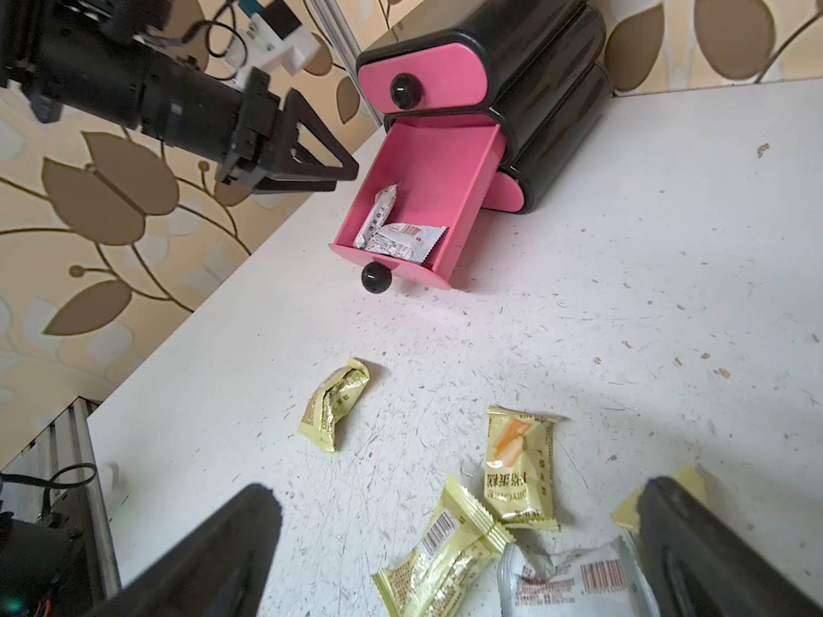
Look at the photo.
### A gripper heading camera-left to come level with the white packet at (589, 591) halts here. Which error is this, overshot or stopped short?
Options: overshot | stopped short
overshot

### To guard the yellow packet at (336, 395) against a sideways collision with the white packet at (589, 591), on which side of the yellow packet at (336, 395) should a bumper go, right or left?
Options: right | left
right

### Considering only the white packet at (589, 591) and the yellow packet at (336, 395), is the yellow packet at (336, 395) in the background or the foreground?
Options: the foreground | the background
the background

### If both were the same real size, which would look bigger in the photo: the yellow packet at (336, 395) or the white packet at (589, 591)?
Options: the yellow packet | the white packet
the white packet

